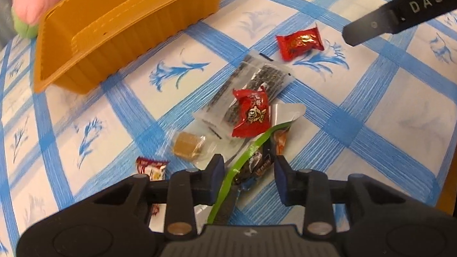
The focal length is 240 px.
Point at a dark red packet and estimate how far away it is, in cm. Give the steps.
Pixel: (294, 44)
Edges: (296, 31), (303, 53)
Span in pixels = √((303 − 296)² + (53 − 31)²) = 23 px
Actual span ≈ 2.3 cm
Depth = focal length × actual span ÷ span in pixels = 240 × 2.3 ÷ 23 = 24.0 cm
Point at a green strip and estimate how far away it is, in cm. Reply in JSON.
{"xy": [241, 158], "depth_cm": 15.0}
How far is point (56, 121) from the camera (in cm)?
22.6
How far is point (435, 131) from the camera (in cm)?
17.2
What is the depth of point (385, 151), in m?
0.17
